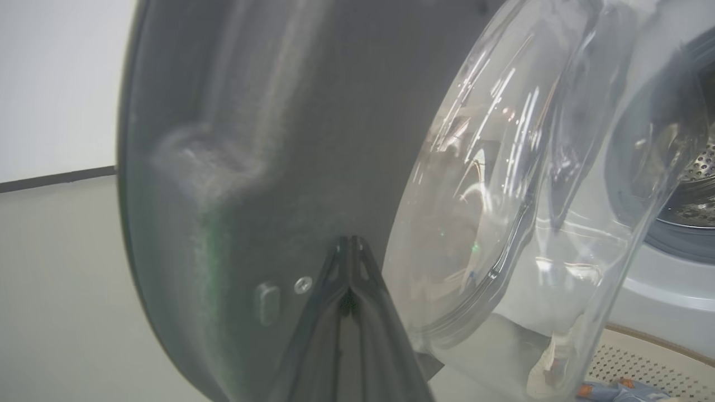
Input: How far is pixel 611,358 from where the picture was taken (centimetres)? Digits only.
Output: 47.5
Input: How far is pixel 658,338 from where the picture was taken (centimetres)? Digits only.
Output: 44.0
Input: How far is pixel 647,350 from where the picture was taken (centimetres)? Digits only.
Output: 44.8
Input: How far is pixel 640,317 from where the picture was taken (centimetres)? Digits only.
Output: 44.3
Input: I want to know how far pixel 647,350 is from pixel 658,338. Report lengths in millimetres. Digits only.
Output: 29
